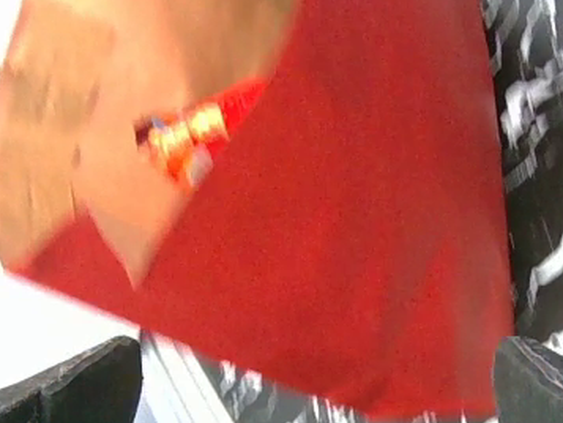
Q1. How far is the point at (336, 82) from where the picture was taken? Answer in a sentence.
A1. I'd say 260 millimetres.

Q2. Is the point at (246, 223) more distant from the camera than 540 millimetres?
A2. No.

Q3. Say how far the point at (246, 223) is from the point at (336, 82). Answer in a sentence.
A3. I'd say 69 millimetres.

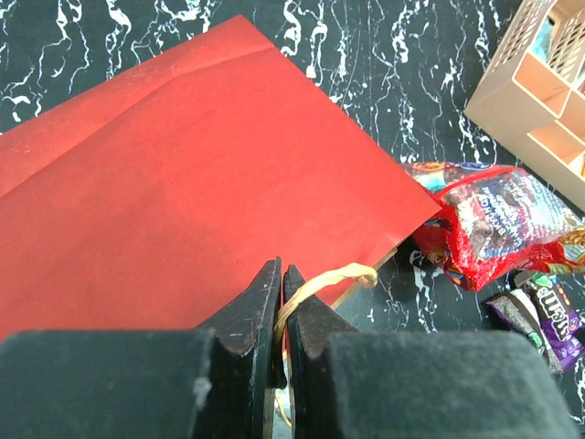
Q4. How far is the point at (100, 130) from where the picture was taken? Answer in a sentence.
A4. I'd say 280 millimetres.

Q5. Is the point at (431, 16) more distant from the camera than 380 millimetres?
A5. Yes.

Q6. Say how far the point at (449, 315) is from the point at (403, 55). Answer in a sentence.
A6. I'd say 377 millimetres.

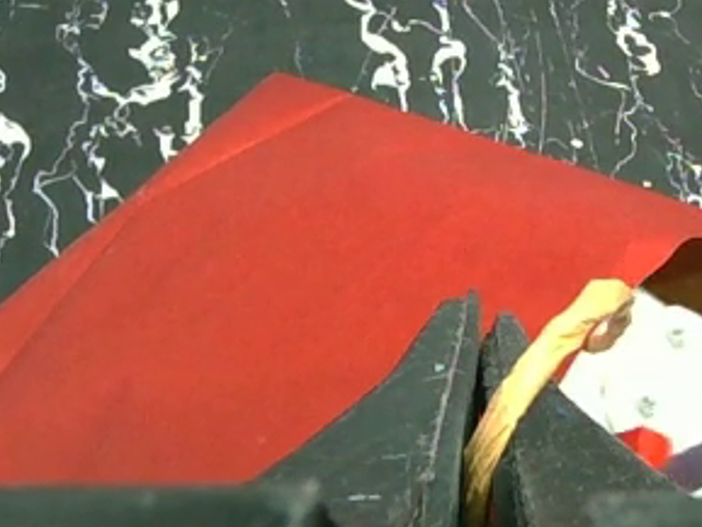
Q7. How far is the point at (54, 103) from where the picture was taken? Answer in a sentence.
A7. I'd say 554 millimetres.

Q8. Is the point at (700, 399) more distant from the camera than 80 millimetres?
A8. Yes.

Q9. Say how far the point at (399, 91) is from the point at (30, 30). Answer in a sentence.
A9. I'd say 218 millimetres.

